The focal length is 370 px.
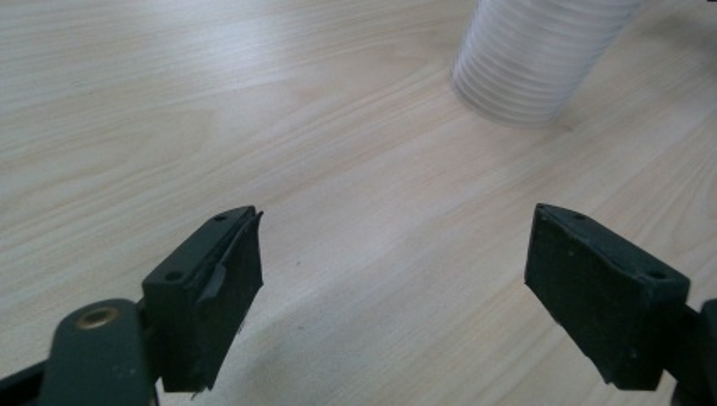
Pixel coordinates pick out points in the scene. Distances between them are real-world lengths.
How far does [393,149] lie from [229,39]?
0.394 feet

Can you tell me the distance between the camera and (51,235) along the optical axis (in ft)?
0.44

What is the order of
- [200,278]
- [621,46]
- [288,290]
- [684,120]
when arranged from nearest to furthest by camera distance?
[200,278] → [288,290] → [684,120] → [621,46]

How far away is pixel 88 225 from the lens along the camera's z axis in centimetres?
13.8

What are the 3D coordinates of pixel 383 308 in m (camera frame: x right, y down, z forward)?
(0.010, 0.040, 0.136)

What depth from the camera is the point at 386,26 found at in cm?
24.6

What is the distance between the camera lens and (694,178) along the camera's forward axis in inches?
8.02

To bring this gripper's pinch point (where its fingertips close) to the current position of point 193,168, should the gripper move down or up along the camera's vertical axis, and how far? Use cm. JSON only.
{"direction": "up", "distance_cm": 2.2}

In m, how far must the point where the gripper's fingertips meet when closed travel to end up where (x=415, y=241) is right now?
0.05

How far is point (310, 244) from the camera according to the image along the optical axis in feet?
0.48

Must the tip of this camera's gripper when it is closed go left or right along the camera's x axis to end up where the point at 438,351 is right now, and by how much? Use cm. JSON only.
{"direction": "right", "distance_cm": 1.9}

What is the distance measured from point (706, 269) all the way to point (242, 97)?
237 millimetres

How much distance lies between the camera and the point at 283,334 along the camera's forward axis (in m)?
0.13

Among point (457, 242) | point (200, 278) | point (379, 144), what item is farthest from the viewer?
point (379, 144)

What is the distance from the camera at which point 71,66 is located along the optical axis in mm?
183

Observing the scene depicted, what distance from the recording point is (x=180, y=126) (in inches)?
6.76

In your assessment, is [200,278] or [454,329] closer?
[200,278]

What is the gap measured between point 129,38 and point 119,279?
0.15 m

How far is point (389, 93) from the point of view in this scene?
206mm

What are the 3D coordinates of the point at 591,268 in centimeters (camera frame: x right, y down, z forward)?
(4.9, 1.4, 7.5)

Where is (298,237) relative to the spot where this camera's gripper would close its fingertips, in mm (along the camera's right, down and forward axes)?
(-34, 8, 35)

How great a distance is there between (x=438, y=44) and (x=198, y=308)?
23.3cm

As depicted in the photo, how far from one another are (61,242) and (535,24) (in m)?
0.21

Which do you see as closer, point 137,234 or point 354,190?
point 137,234

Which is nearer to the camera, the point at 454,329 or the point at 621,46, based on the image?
the point at 454,329

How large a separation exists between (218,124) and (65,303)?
0.312 ft

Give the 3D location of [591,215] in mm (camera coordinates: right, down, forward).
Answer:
(114, 7, 177)
